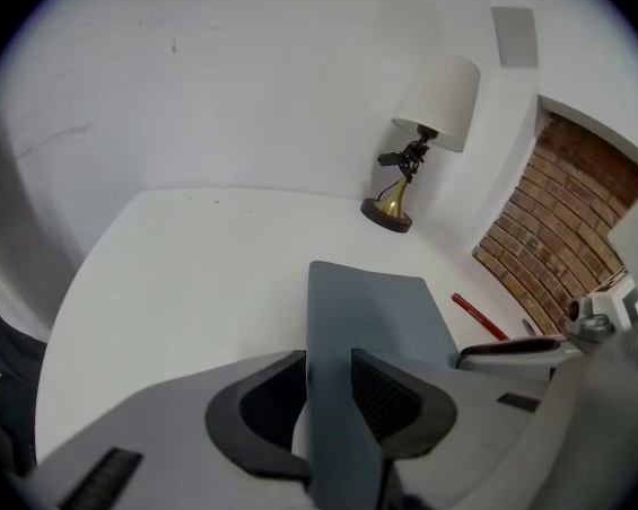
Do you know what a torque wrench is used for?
It is used to tighten a bolt or nut to a specific torque.
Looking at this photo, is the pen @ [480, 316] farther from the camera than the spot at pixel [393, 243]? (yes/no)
no
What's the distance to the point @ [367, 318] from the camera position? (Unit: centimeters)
Looks like 14.2 centimetres.
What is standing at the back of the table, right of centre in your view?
A table lamp
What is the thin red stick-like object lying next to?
It is lying next to the flat grey object, on its right.
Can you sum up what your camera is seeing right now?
A white table against a white wall, with a lamp, a flat grey object and a red pen-like stick on it, and a brick-lined area off to the right.
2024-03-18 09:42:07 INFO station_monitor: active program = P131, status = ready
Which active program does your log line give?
P131
